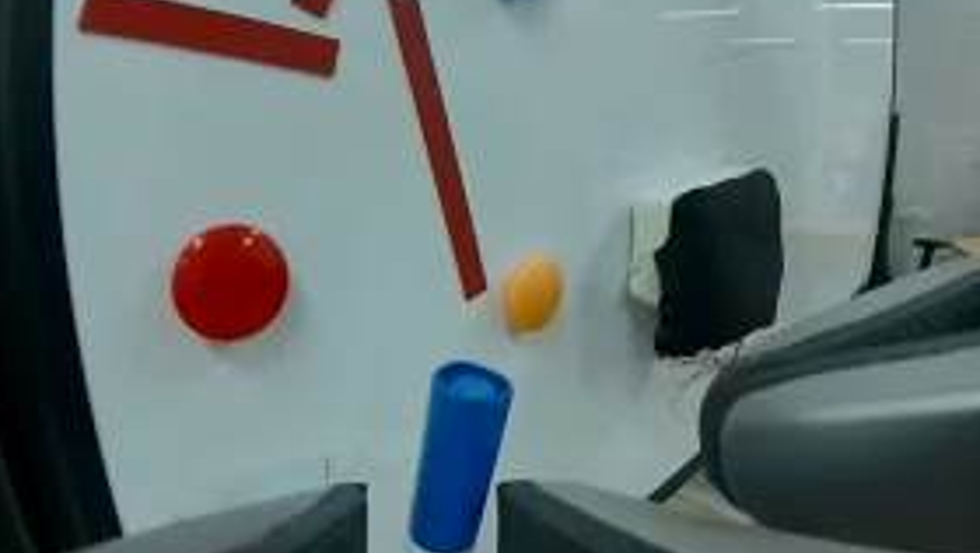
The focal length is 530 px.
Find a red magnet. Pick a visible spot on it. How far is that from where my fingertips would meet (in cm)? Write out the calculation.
Where the fingertips would meet: at (470, 475), depth: about 11.0 cm
Red magnet: at (232, 274), depth: about 12.4 cm
Ahead = object depth - fingertip depth = 12.4 - 11.0 = 1.4 cm
Right of the fingertips: about -5.7 cm
Down from the fingertips: about -4.3 cm
Straight-line distance = sqrt(ahead^2 + right^2 + down^2) = sqrt(1.4^2 + (-5.7)^2 + (-4.3)^2) = 7.3 cm
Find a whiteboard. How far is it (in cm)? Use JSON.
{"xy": [705, 33], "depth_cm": 26.4}
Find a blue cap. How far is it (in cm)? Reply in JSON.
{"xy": [467, 425], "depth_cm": 10.4}
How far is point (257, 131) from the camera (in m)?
0.129
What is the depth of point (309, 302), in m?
0.146
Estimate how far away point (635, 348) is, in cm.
26.7
